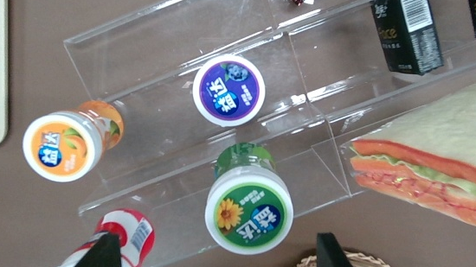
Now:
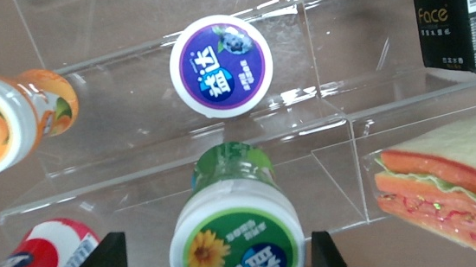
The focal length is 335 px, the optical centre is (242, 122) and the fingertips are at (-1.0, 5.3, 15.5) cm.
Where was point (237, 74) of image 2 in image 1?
[240, 95]
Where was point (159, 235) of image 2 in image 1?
[193, 216]
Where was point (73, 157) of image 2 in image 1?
[121, 165]
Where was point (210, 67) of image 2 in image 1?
[221, 92]
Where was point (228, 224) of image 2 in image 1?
[240, 194]
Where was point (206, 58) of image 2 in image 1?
[217, 86]
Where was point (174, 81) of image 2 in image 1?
[196, 103]
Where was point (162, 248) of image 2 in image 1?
[196, 226]
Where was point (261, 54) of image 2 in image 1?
[255, 79]
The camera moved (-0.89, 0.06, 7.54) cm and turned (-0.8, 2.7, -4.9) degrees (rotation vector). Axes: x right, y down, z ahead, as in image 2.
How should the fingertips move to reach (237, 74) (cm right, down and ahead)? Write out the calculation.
Same point in image 1: (240, 95)
Lens distortion: small, but the parallax is too slight for a reliable depth
Depth by eye: about 17.7 cm
Right of the camera = (x - centre x) * depth / focal length = (237 - 242) * 17.7 / 335 = -0.3 cm
Down from the camera = (y - centre y) * depth / focal length = (74 - 122) * 17.7 / 335 = -2.5 cm
Offset = (right, down, depth) - fingertips = (-0.3, -2.5, 17.7) - (-1.0, 5.3, 15.5) = (0.7, -7.8, 2.2) cm
Would the fingertips close on that exact spot? no
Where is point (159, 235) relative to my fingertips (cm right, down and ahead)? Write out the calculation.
Same point in image 1: (193, 216)
Lens distortion: small
Without the rotation = (193, 216) rotated by (0.8, -2.7, 4.9) degrees = (169, 207)
Shift in y = 207 - 235 = -28 px
Pixels from centre = 207 - 122 = 85 px
Depth = (focal length * move down - pixels from centre * move ahead) / shift = (335 * 0.06 - 85 * 7.54) / (-28) = (20.1 - 640.9) / (-28) = -620.8 / (-28) = 22.2 cm
Right of the camera = (x - centre x) * depth / focal length = (159 - 242) * 22.2 / 335 = -5.5 cm
Down from the camera = (y - centre y) * depth / focal length = (235 - 122) * 22.2 / 335 = 7.5 cm
Offset = (right, down, depth) - fingertips = (-5.5, 7.5, 22.2) - (-1.0, 5.3, 15.5) = (-4.5, 2.2, 6.7) cm
Would the fingertips close on that exact spot? no
